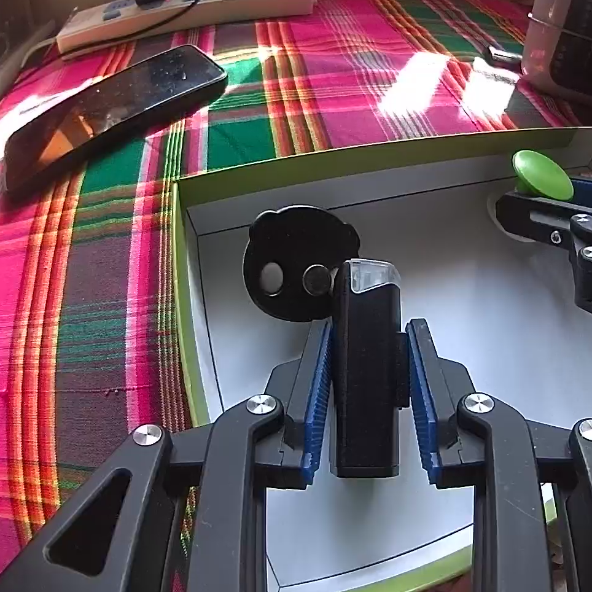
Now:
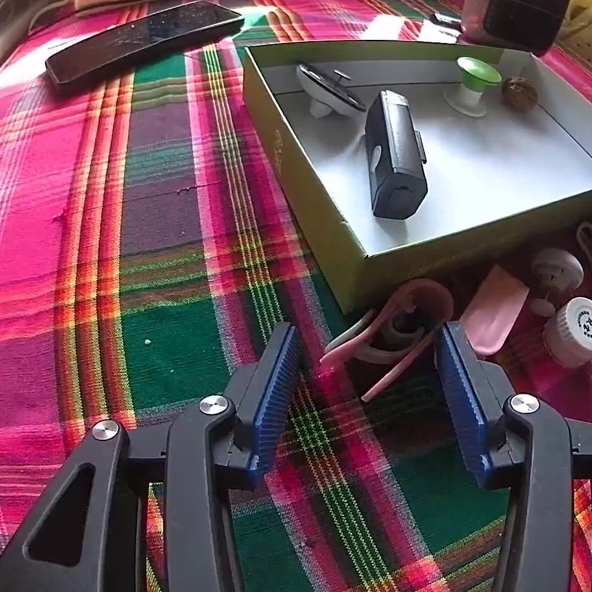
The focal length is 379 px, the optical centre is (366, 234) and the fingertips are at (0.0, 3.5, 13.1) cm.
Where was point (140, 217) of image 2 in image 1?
[71, 419]
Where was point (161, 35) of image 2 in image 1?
[121, 112]
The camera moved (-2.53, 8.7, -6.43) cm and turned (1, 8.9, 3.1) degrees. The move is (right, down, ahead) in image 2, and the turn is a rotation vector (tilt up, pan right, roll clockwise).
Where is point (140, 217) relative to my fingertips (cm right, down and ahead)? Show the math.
Match in image 1: (71, 419)
Lens distortion: too large to triangulate
Depth ~ 14.4 cm
Right of the camera ~ -9.8 cm
Down from the camera ~ -0.8 cm
Offset = (right, down, depth) - fingertips = (-9.8, -0.8, 14.4) - (0.0, 3.5, 13.1) = (-9.8, -4.3, 1.3) cm
Is that point where the fingertips would close? no
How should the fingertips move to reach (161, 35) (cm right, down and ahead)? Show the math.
Match in image 1: (121, 112)
Lens distortion: noticeable, but triangulation still works here
With the camera's turn undone = (121, 112) rotated by (-1, -8.9, -3.1) degrees = (22, 121)
Parallax in x = 22 - 161 = -139 px
Pixels from centre = 22 - 366 = -344 px
Depth = (focal length * move right - pixels from centre * move ahead) / parallax = (379 * (-2.53) - (-344) * (-6.43)) / (-139) = (-958.87 - 2211.92) / (-139) = -3170.79 / (-139) = 22.8 cm
Right of the camera ~ -15.6 cm
Down from the camera ~ -15.1 cm
Offset = (right, down, depth) - fingertips = (-15.6, -15.1, 22.8) - (0.0, 3.5, 13.1) = (-15.6, -18.6, 9.7) cm
Is that point where the fingertips would close? no
